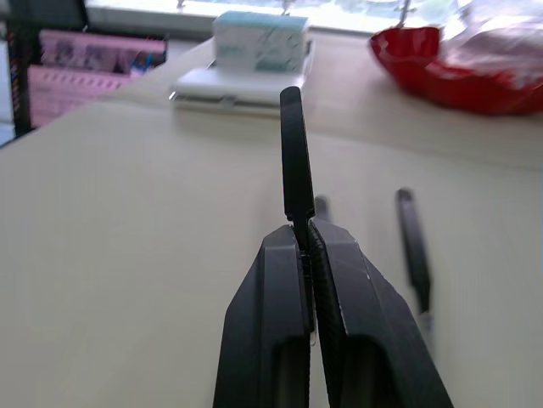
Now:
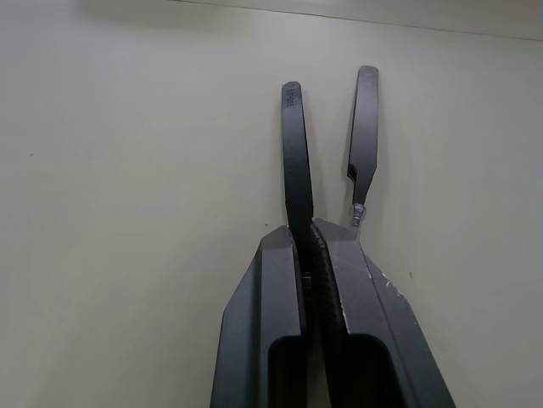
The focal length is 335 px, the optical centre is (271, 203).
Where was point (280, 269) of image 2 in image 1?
on the gripper
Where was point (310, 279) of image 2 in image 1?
on the gripper
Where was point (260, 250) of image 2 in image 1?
on the gripper
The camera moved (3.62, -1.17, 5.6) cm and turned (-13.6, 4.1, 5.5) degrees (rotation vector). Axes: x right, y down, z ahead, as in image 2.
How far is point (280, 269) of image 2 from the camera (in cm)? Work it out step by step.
Match in image 1: it moves with the camera, so can't triangulate
Estimated depth: about 7.0 cm
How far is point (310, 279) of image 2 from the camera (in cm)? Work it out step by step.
Match in image 1: it moves with the camera, so can't triangulate
Estimated depth: about 8.6 cm
